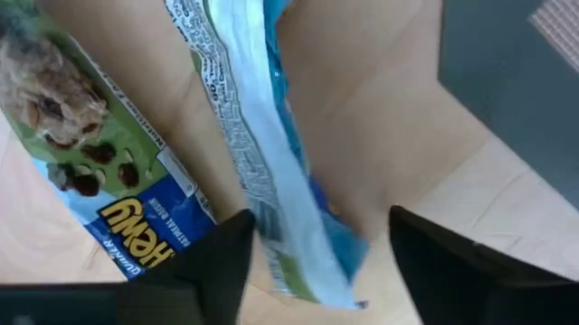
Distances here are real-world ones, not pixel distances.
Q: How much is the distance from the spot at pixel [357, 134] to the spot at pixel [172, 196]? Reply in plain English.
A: Straight line: 7 cm.
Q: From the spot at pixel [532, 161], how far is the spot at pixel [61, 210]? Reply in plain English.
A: About 19 cm apart.
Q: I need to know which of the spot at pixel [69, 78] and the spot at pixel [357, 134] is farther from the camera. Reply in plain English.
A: The spot at pixel [357, 134], by depth.
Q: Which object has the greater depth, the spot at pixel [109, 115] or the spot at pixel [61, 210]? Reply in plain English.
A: The spot at pixel [61, 210] is more distant.
